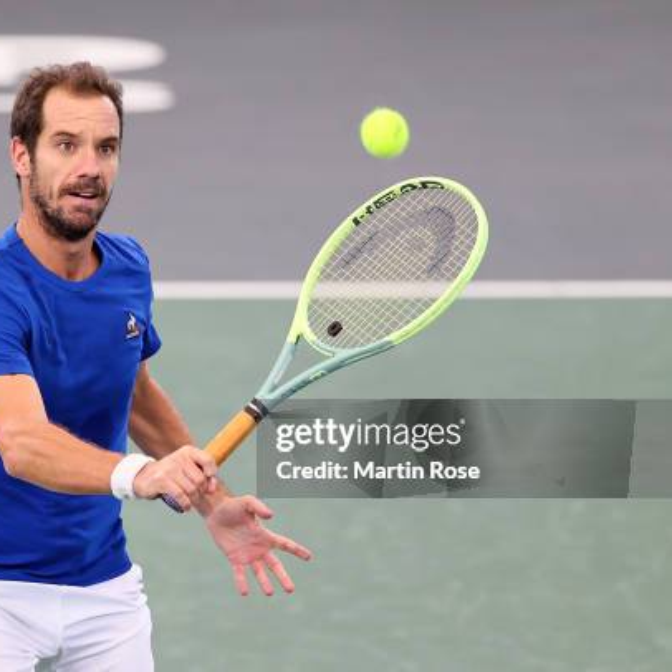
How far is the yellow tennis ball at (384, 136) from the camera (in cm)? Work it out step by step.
Edges: (384, 107), (384, 159)
Real size ~ 18.6 cm
Size in pixels = 159 - 107 = 52 px
Focal length ~ 3880 px
Distance from the camera = focal length * real size / size in pixels = 3880 * 18.6 / 52 = 1387.8 cm
